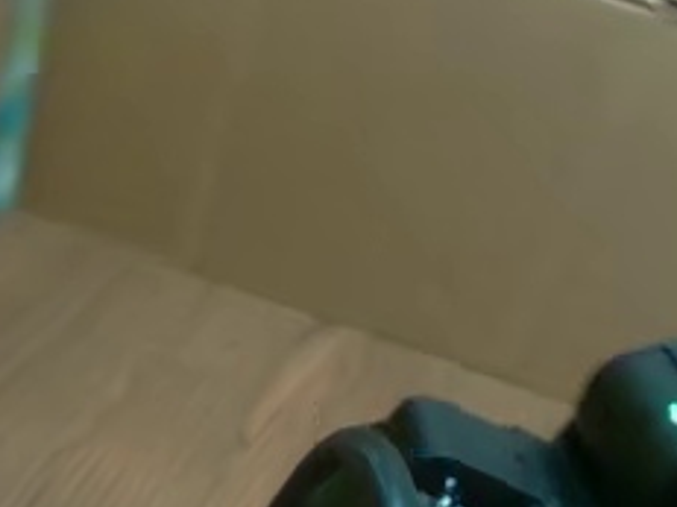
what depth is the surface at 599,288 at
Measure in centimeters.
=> 98.2 cm
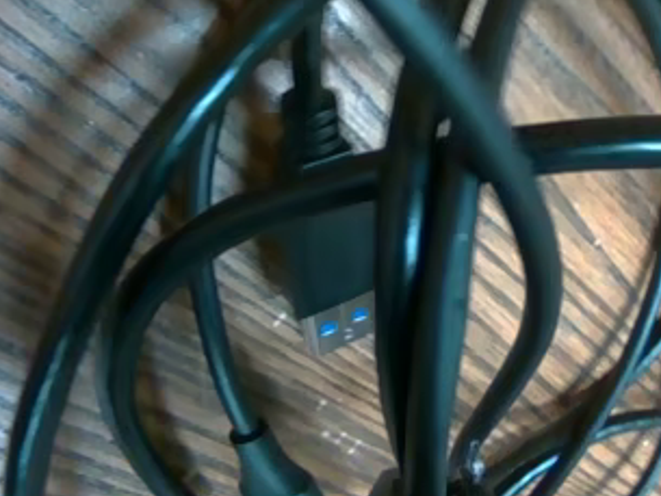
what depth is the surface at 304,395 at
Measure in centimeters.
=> 13.0 cm
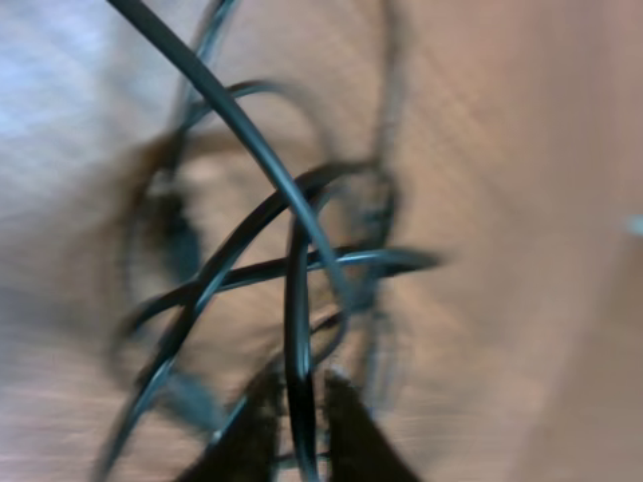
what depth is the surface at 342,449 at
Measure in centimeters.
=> 6.3 cm
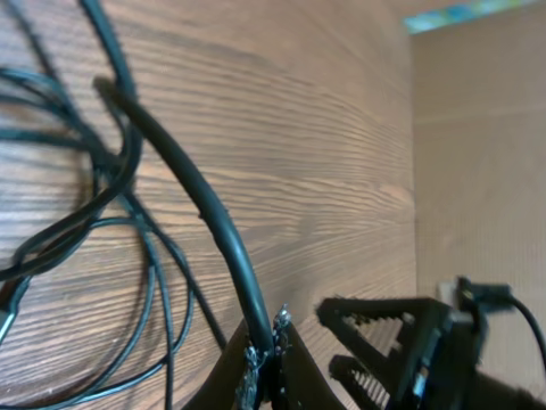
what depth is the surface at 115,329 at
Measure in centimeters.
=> 23.7 cm
